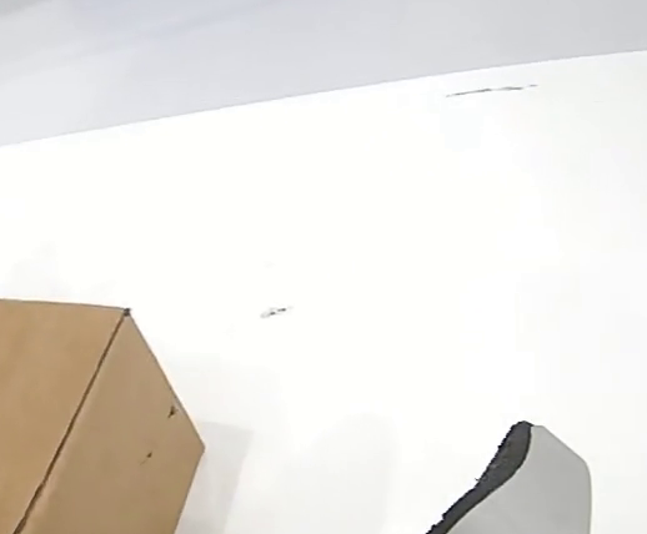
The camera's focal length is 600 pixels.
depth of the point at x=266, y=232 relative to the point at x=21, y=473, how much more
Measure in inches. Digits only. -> 6.3
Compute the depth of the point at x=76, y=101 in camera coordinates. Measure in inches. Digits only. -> 70.5
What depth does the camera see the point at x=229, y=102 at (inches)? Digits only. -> 62.7
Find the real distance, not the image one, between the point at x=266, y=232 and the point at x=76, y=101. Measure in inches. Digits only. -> 68.0
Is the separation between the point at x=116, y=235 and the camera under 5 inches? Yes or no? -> No.
